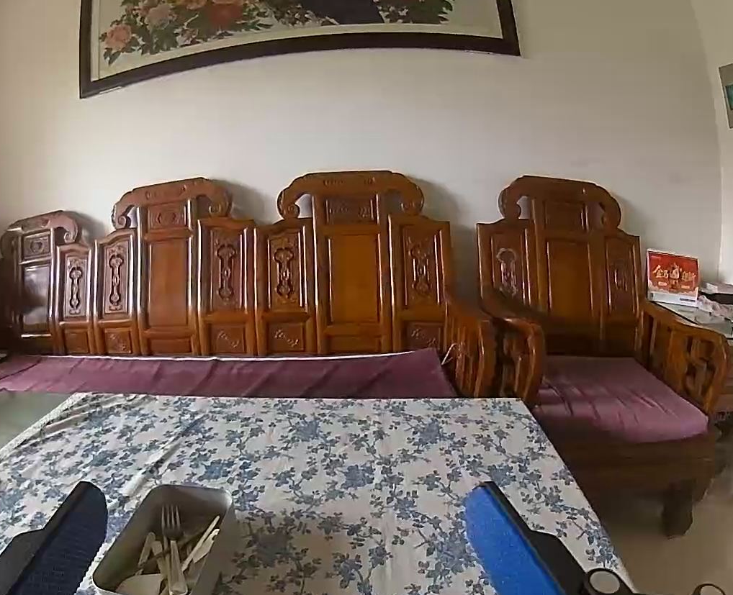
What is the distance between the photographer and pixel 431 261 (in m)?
1.560

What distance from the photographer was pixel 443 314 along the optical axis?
61.05 inches

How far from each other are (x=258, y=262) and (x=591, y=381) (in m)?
1.198

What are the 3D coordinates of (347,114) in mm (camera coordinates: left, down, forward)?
(48, -682, 1557)

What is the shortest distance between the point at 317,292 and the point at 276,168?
19.54 inches

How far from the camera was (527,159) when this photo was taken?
1.562 meters

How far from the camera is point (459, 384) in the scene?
1260 millimetres

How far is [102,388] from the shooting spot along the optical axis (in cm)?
121.5

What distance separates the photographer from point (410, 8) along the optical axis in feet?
4.755

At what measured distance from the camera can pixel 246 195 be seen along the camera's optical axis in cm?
161.6

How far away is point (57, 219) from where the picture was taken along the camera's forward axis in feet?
5.212

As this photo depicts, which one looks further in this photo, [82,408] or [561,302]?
[561,302]

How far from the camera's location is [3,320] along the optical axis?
1592mm

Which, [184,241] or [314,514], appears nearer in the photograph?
[314,514]

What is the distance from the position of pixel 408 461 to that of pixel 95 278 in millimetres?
1534

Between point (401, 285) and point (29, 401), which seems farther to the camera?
point (401, 285)

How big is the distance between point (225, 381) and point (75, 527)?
50.27 inches

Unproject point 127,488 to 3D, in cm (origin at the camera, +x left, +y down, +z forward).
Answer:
(36.8, 29.4, 57.3)

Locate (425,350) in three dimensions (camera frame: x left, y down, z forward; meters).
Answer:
(-0.206, 0.179, 1.536)

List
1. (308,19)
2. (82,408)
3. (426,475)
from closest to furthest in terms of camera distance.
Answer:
(426,475), (82,408), (308,19)

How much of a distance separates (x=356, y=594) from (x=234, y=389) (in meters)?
0.889

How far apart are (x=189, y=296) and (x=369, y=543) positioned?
4.294 ft

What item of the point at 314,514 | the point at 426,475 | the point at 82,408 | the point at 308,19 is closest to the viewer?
the point at 314,514
